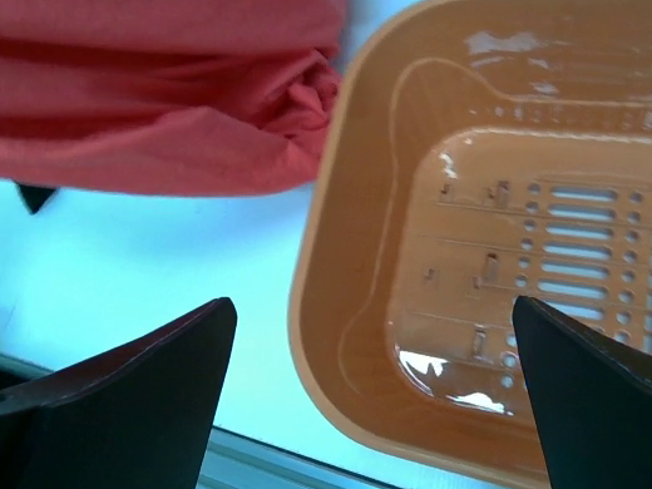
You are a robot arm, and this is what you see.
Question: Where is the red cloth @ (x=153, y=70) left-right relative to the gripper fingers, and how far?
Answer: left 5.9 inches

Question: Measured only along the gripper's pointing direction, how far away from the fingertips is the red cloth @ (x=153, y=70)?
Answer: 8.8 inches

